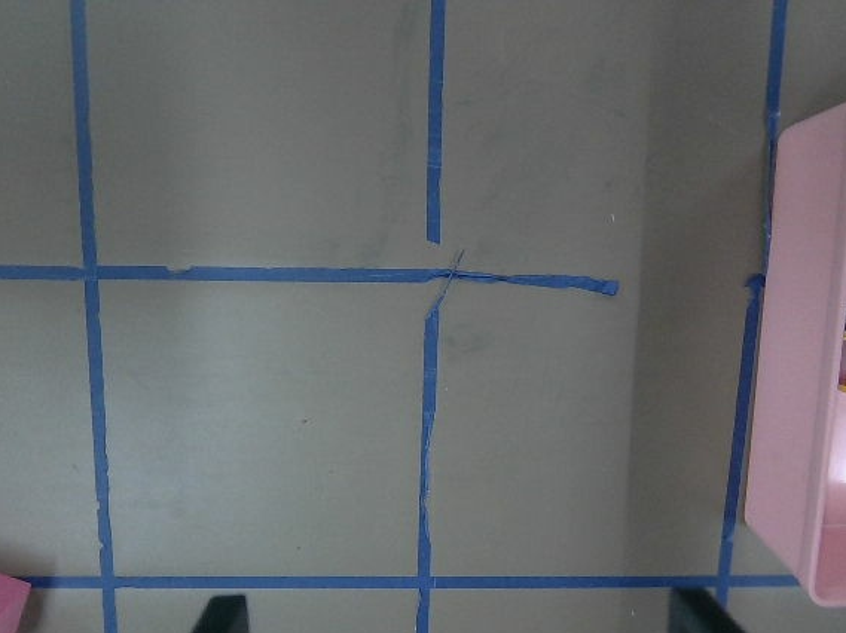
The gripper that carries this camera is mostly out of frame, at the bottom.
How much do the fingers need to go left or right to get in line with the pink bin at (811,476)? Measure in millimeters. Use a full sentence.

The lateral shift required before the jaws line up with the pink bin at (811,476) is 247 mm to the right.

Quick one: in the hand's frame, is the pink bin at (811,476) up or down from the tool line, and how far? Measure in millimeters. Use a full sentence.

The up/down move of the end effector in its own frame that lines it up with the pink bin at (811,476) is 49 mm down.

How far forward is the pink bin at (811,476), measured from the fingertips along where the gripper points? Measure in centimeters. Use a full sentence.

The approach depth from the fingertips to the pink bin at (811,476) is about 27.6 cm.

